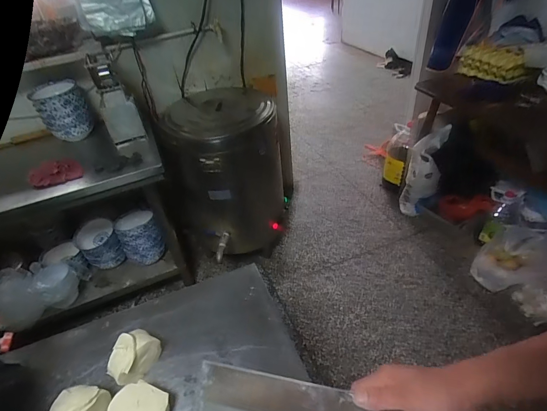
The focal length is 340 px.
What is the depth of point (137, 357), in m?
0.634
